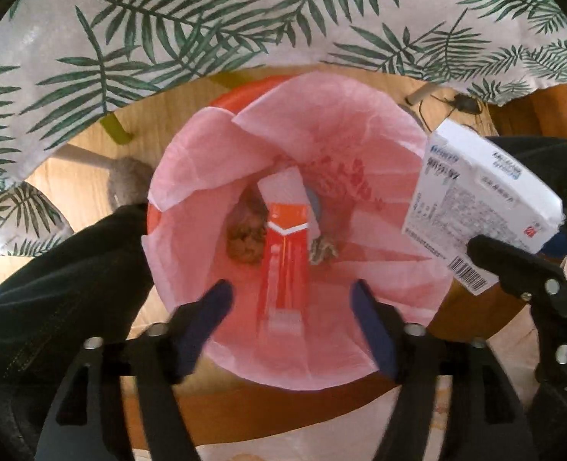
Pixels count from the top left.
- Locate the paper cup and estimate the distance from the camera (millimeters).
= No paper cup in view
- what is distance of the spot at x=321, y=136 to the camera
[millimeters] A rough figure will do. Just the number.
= 277
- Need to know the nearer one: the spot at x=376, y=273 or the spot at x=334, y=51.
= spot at x=334, y=51
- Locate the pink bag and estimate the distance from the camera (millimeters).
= x=341, y=138, 274 millimeters
